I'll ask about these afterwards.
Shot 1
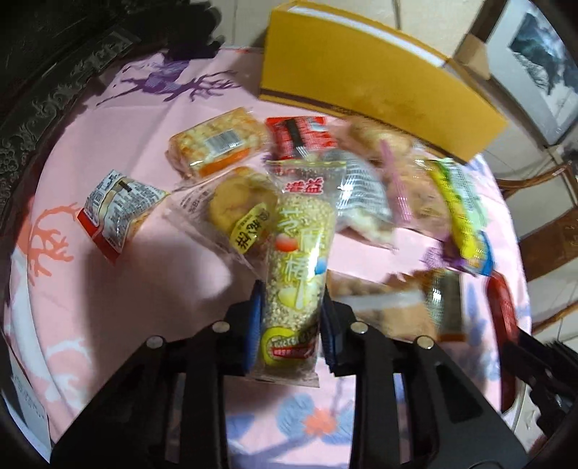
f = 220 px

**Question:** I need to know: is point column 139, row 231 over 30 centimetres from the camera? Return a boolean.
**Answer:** false

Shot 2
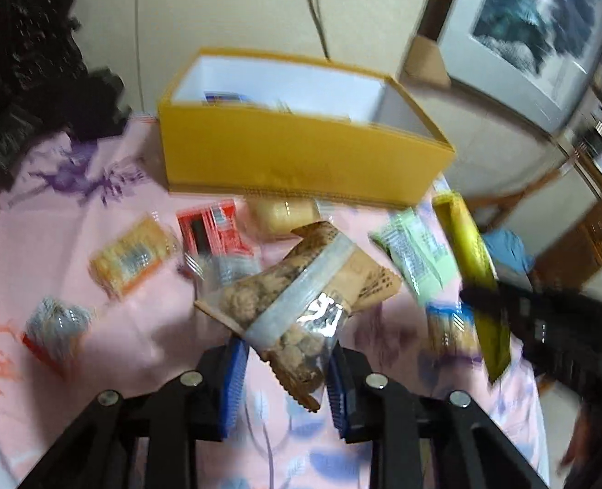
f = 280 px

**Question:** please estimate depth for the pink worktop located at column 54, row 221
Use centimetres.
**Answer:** approx. 24.2 centimetres

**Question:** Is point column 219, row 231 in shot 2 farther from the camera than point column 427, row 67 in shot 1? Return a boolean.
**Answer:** true

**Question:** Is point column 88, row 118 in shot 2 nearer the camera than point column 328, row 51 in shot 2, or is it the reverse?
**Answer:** point column 88, row 118 in shot 2

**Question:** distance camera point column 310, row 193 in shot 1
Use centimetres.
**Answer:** approx. 13.2 centimetres

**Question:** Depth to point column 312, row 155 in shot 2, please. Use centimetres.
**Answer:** approx. 27.9 centimetres

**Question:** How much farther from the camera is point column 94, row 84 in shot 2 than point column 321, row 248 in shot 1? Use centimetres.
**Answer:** 17.1 centimetres

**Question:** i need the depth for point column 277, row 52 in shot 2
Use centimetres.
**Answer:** approx. 38.9 centimetres

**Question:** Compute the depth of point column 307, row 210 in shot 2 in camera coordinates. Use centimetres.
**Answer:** approx. 27.0 centimetres

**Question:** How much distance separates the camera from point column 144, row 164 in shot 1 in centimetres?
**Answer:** approx. 17.4 centimetres

